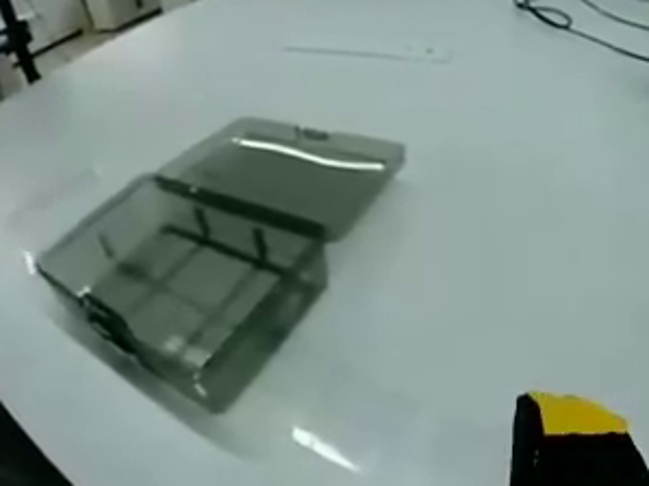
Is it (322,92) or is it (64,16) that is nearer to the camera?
(322,92)

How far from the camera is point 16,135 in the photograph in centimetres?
55.0

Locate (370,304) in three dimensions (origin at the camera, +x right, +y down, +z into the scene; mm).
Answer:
(28, 37, 277)

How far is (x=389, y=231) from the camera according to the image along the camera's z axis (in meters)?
0.32

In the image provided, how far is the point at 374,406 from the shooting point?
22.6 cm

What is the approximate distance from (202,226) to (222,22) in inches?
25.95

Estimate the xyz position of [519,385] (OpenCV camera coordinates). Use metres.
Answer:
(0.105, 0.076, 0.222)

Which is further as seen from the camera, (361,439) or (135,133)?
(135,133)

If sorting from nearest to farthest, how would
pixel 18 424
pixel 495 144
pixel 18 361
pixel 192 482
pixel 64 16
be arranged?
1. pixel 192 482
2. pixel 18 424
3. pixel 18 361
4. pixel 495 144
5. pixel 64 16

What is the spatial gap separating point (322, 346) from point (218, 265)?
10.0cm

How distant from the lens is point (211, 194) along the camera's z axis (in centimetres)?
30.6

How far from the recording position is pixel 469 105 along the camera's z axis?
0.45m

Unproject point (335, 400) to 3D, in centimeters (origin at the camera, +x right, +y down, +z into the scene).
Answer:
(0.7, 8.2, 23.2)

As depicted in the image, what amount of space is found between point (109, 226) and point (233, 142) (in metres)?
0.14

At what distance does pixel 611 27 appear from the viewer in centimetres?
61.1

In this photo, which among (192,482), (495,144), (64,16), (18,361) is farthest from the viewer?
(64,16)

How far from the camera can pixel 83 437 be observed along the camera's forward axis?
21.8 cm

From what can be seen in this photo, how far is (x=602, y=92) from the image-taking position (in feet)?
1.46

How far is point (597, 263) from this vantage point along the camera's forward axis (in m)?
0.27

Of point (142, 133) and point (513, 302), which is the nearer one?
point (513, 302)

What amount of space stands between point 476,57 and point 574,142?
0.728ft

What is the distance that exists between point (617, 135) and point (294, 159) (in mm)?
317

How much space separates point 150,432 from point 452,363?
0.17 m
